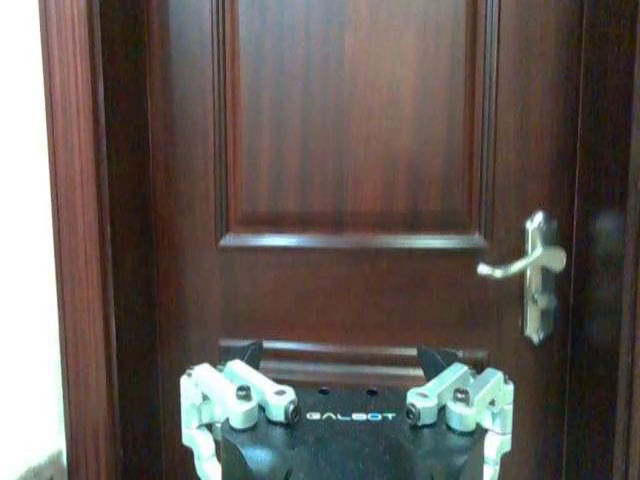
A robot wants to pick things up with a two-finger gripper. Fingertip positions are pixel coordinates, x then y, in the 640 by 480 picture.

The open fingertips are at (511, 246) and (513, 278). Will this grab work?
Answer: Yes

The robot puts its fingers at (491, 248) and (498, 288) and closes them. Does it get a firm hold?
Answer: Yes

